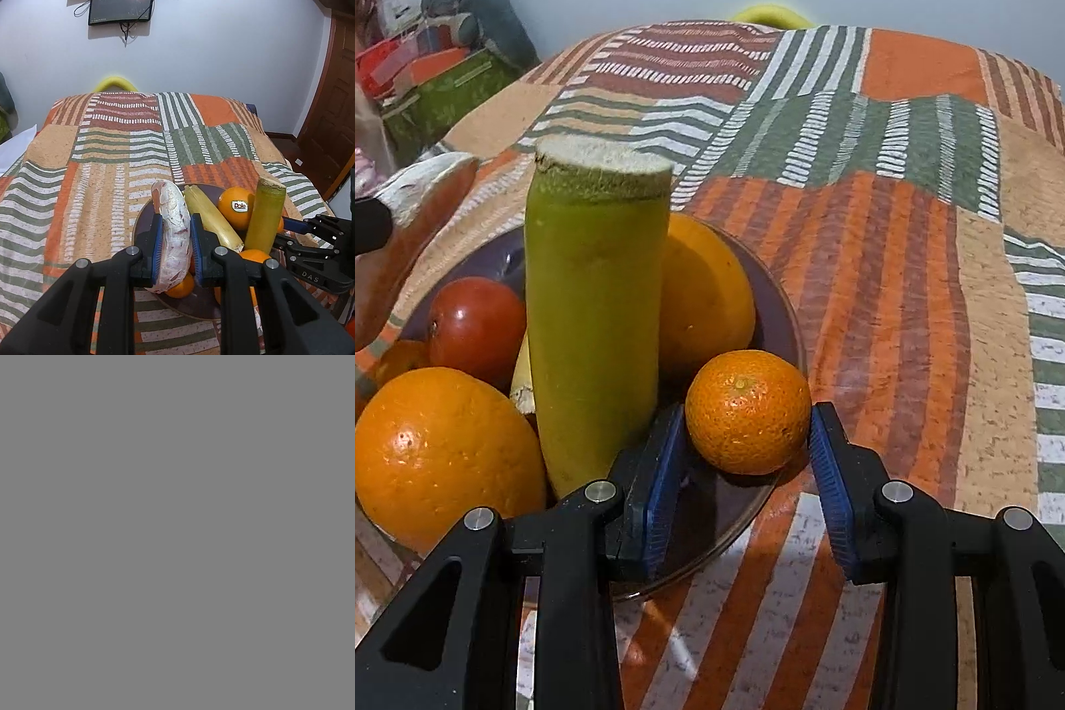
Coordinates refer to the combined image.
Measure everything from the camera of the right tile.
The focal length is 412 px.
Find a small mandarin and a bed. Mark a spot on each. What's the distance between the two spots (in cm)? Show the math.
Small mandarin: at (748, 412), depth ≈ 10.4 cm
Bed: at (955, 287), depth ≈ 17.8 cm
Offset in the image plane ≈ 10.7 cm
Depth offset = 17.8 - 10.4 = 7.4 cm
Total distance = √(offset in the image plane² + depth offset²) = √(10.7² + 7.4²) = 13.0 cm
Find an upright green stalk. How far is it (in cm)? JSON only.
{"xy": [597, 307], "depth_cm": 8.5}
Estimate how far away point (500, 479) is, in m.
0.087
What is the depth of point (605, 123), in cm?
32.5
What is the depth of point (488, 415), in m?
0.093
